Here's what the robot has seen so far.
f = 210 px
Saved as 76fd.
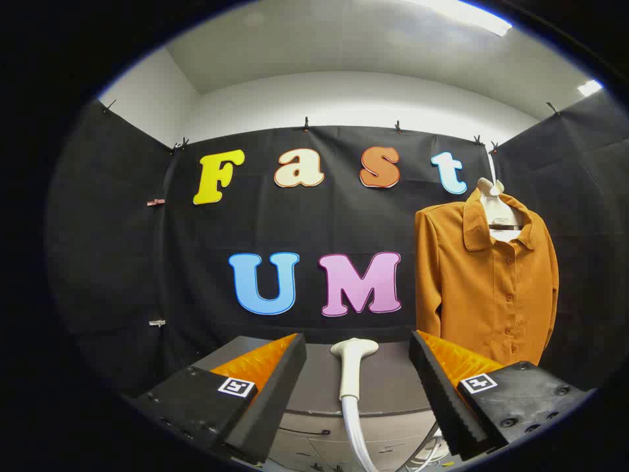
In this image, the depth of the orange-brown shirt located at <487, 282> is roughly 0.335 m.
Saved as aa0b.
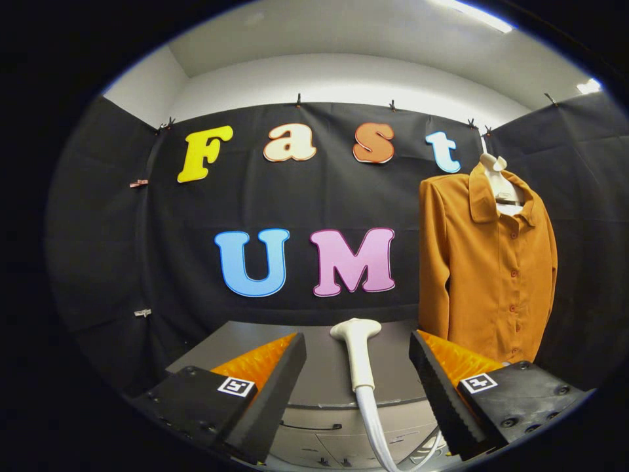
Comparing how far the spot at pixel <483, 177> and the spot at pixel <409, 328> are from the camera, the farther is the spot at pixel <409, 328>.
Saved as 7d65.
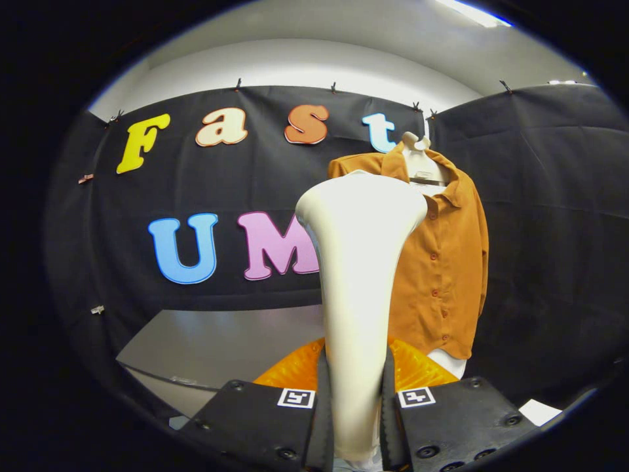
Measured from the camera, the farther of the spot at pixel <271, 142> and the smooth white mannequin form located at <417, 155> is the spot at pixel <271, 142>.
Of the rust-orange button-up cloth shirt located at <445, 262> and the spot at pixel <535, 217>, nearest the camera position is the rust-orange button-up cloth shirt located at <445, 262>.
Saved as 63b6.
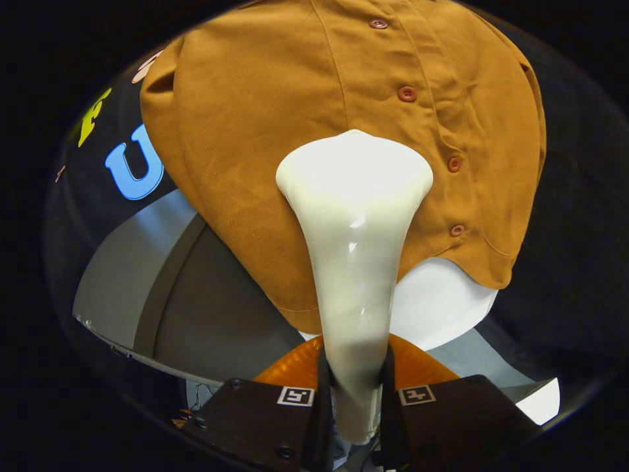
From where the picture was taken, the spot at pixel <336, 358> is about 0.098 m away.
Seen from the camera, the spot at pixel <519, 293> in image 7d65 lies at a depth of 0.566 m.
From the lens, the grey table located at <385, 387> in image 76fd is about 0.298 m away.
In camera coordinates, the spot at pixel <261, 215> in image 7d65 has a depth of 0.882 m.
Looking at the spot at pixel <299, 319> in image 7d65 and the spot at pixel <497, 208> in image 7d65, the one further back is the spot at pixel <497, 208> in image 7d65.
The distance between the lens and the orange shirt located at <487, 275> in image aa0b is 0.328 m.
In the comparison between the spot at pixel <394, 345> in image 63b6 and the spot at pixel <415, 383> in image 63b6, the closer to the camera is the spot at pixel <415, 383> in image 63b6.
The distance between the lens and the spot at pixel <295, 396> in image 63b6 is 0.063 m.
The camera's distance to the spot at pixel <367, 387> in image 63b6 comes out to 0.090 m.
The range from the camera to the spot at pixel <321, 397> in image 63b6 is 0.068 m.
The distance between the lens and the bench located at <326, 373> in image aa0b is 0.307 m.
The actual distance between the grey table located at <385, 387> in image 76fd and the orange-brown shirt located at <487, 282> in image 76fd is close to 0.332 m.
